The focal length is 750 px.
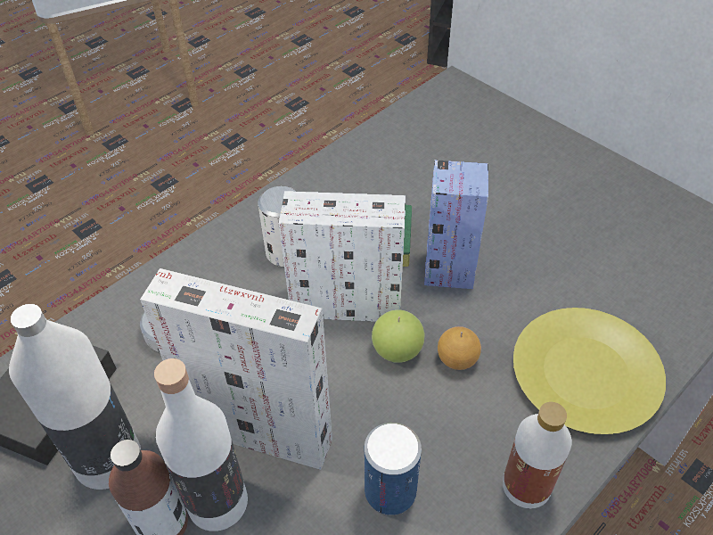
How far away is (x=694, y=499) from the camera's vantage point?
1.736 metres

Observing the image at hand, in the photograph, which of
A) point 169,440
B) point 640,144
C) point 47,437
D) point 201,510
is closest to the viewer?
point 169,440

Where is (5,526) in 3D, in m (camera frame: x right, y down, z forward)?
(-0.436, 0.322, 0.935)

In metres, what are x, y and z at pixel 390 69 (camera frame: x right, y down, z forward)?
(0.130, -0.752, 2.854)

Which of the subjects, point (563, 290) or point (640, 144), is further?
point (640, 144)

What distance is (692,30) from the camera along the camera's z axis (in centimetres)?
114.3

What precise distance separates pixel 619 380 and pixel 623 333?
7.8cm

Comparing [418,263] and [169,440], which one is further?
[418,263]

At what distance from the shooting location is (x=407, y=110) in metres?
1.467

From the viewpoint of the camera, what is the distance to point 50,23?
2289 millimetres

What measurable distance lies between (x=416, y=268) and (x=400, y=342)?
0.196 meters

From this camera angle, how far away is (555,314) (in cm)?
111.9

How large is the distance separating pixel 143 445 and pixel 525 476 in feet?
1.636

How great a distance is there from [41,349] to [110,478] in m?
0.166

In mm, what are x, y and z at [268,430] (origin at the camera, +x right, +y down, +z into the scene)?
(-110, 203, 939)

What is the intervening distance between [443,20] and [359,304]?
191.5cm

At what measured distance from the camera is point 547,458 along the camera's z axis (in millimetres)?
845

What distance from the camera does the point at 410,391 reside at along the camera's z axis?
41.49 inches

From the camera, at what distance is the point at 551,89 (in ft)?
4.613

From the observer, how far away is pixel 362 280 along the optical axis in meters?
1.062

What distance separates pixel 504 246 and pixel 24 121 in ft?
6.837

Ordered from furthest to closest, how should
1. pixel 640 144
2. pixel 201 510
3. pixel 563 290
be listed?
1. pixel 640 144
2. pixel 563 290
3. pixel 201 510
